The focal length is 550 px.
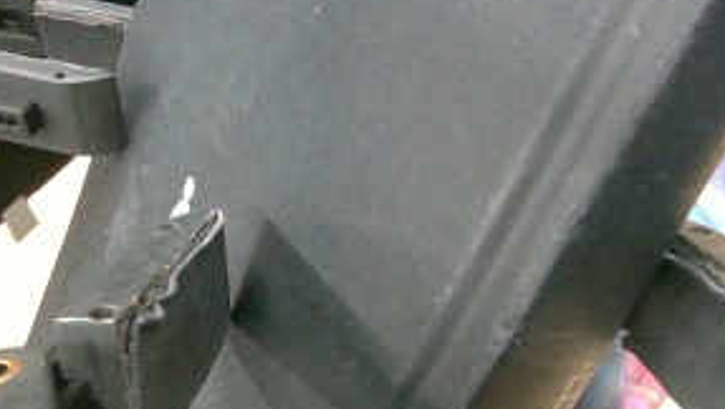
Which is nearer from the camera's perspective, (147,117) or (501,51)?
(501,51)

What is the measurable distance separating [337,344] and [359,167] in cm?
2.5

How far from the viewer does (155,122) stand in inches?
5.22

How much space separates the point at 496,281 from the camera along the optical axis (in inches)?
2.38

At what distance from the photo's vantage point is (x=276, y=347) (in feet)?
0.273

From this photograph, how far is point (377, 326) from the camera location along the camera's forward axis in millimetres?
70

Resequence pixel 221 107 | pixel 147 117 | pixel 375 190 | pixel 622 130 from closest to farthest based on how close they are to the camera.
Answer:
pixel 622 130 → pixel 375 190 → pixel 221 107 → pixel 147 117

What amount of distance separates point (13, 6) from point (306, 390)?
16.0 cm

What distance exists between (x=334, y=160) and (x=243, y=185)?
0.075 feet

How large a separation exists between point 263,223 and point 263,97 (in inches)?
0.88

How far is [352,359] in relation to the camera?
72 mm

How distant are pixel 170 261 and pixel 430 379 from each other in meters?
0.037

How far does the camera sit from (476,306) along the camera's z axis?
6.1 cm

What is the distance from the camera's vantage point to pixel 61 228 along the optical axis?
0.369 metres

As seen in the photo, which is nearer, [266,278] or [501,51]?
[501,51]

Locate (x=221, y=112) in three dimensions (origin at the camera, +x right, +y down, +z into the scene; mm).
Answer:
(-27, -17, 105)

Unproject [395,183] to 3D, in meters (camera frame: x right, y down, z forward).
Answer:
(0.004, -0.003, 0.072)

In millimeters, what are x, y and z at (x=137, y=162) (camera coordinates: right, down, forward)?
(-56, -10, 138)

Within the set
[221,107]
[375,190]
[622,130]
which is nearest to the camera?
[622,130]

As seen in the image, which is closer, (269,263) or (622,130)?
(622,130)

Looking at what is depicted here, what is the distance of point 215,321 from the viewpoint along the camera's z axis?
8.4cm

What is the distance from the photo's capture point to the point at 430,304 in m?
0.065
